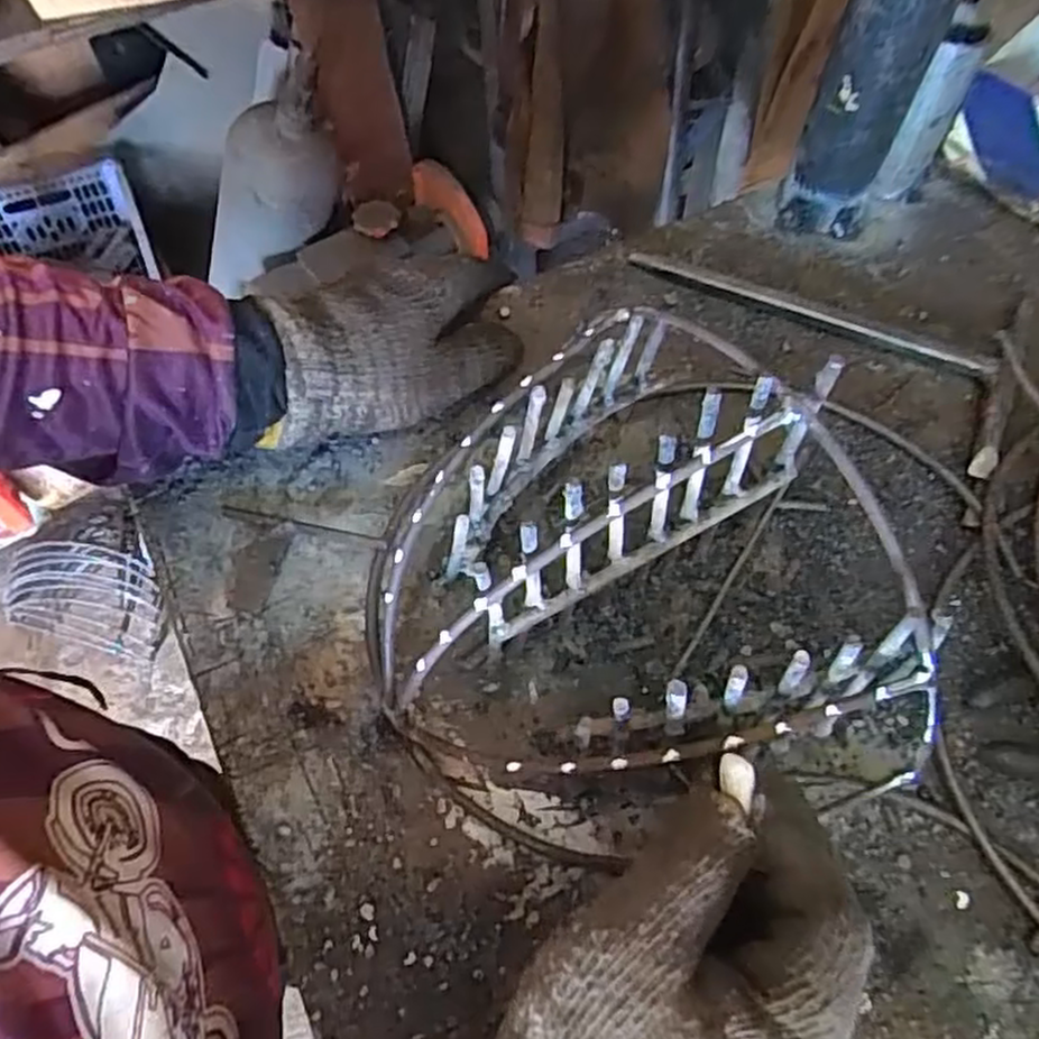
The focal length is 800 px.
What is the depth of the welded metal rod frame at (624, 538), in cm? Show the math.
Edges: (366, 626), (932, 626)
Real span: about 23.2 cm
Span in pixels = 932 - 366 = 566 px
Distance = focal length * real span / span in pixels = 800 * 23.2 / 566 = 32.8 cm
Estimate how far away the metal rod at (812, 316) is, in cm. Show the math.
Edges: (629, 257), (996, 371)
Real span: about 21.8 cm
Span in pixels = sqrt((996 - 629)^2 + (371 - 257)^2) = 384 px
Distance = focal length * real span / span in pixels = 800 * 21.8 / 384 = 45.4 cm
